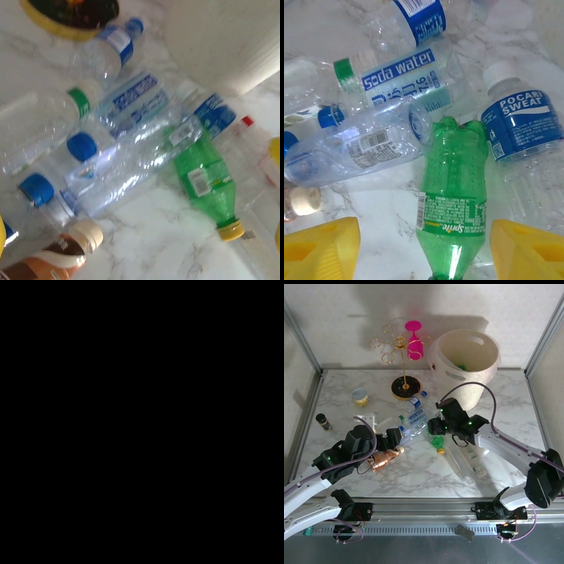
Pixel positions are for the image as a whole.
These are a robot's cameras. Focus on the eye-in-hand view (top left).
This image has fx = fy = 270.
Operator: Between the copper-brown bottle seen at (x=48, y=267) and point (x=73, y=70), which is at greater depth? Answer in a sentence.
Robot: Of the copper-brown bottle seen at (x=48, y=267) and point (x=73, y=70), the camera is farther from point (x=73, y=70).
Operator: Between point (x=131, y=67) and point (x=263, y=16), which is at greater depth? Answer in a sentence.
Robot: Of point (x=131, y=67) and point (x=263, y=16), the camera is farther from point (x=131, y=67).
Operator: Between point (x=112, y=142) and point (x=75, y=19), which is at greater depth? Answer in a sentence.
Robot: Of point (x=112, y=142) and point (x=75, y=19), the camera is farther from point (x=75, y=19).
